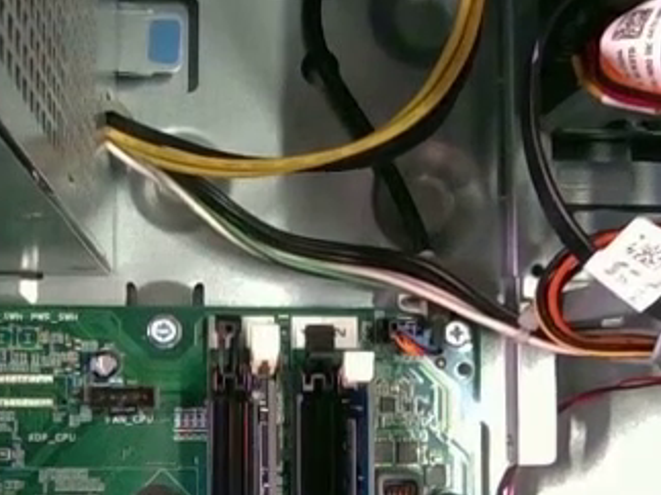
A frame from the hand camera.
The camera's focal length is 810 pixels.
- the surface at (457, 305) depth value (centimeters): 20.1
